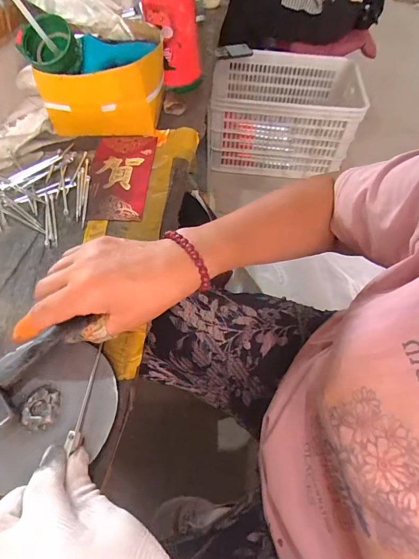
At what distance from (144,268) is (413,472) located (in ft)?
0.815

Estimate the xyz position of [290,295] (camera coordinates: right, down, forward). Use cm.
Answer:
(22.0, 4.4, 92.4)

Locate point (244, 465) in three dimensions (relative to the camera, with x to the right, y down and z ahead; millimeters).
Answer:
(83, 447, 818)

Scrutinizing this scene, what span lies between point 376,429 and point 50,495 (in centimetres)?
24.1

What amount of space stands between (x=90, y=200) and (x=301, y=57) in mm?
1262

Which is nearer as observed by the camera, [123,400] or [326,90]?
[123,400]

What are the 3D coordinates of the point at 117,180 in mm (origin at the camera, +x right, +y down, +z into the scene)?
(-124, -133, 457)

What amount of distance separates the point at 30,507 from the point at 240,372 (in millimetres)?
301

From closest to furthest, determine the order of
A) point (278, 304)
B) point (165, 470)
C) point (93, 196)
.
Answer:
point (93, 196) < point (278, 304) < point (165, 470)

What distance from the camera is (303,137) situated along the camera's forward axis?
1.157 metres

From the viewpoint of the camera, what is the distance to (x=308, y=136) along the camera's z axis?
3.786 ft

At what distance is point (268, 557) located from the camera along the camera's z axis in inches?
14.79

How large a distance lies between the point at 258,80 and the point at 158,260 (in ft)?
4.452

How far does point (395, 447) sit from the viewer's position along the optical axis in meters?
0.253

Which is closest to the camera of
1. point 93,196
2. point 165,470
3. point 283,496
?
point 283,496

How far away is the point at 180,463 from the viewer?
2.611ft

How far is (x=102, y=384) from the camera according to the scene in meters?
0.303

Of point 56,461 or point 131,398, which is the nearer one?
point 56,461

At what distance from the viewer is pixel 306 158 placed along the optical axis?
124.6cm

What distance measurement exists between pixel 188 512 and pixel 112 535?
524mm

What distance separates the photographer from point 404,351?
25.9cm

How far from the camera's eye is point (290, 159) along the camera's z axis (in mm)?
1273

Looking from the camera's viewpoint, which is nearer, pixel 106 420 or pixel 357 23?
pixel 106 420
